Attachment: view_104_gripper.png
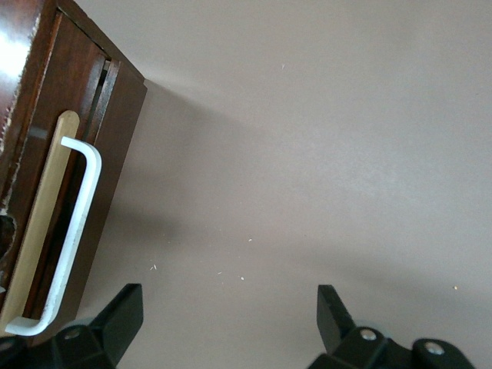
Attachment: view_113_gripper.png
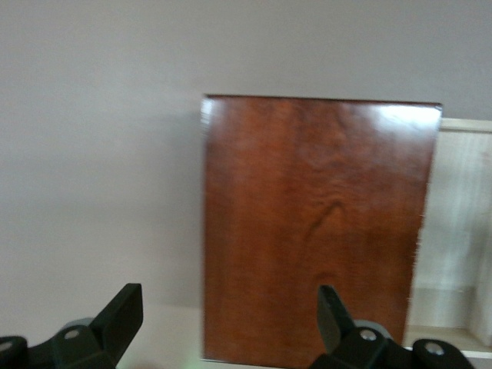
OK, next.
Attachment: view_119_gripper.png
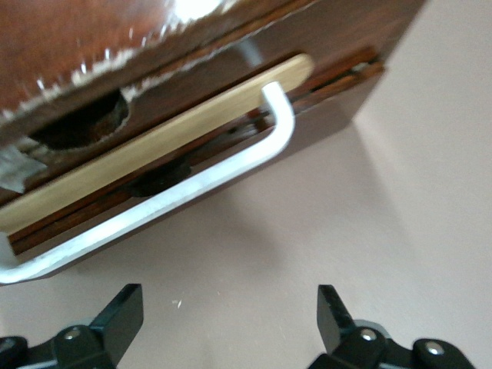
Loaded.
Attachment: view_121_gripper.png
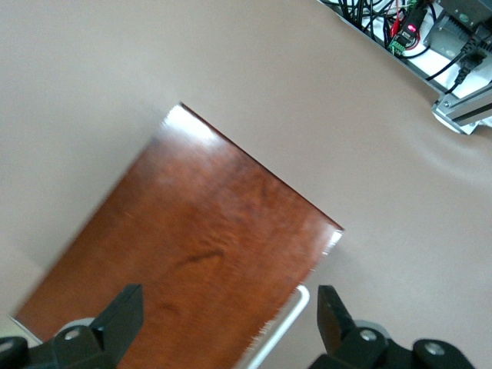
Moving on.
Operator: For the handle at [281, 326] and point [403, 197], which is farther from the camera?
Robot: My answer is point [403, 197].
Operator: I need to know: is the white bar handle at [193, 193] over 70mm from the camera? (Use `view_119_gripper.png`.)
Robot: Yes.
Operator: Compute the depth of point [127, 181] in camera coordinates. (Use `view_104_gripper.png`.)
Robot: Estimated at 388mm.
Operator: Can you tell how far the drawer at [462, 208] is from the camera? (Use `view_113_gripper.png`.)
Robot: The drawer at [462, 208] sits about 422mm away.
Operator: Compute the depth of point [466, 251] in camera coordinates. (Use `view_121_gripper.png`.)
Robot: Looks like 555mm.
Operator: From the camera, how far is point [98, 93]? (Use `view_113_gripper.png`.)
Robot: Point [98, 93] sits about 547mm away.
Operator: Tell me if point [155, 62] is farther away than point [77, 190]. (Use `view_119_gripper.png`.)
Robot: No.
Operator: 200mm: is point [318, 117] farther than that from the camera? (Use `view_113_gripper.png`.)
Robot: Yes.
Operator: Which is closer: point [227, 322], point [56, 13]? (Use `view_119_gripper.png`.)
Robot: Point [56, 13] is closer to the camera.
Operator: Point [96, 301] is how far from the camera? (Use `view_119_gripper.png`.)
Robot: 286mm from the camera.
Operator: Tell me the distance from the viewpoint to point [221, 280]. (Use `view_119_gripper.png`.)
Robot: Looks like 281mm.
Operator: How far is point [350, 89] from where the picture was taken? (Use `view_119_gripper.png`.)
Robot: Its depth is about 191mm.
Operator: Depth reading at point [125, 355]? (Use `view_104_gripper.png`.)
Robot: I'd say 406mm.
